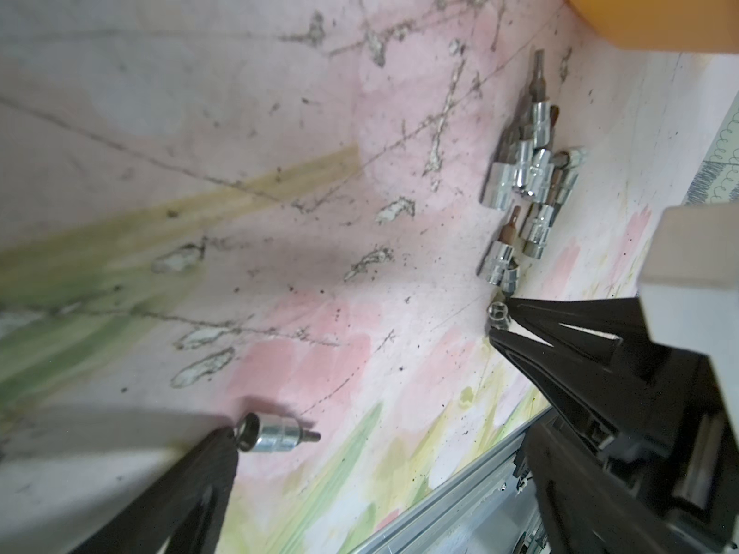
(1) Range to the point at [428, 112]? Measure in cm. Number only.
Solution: 9.9
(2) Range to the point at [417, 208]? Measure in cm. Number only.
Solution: 11.3
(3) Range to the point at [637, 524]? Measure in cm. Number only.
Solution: 5.9
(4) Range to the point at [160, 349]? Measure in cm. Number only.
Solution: 7.7
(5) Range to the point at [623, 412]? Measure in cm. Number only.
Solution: 12.4
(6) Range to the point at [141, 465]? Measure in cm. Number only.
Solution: 8.6
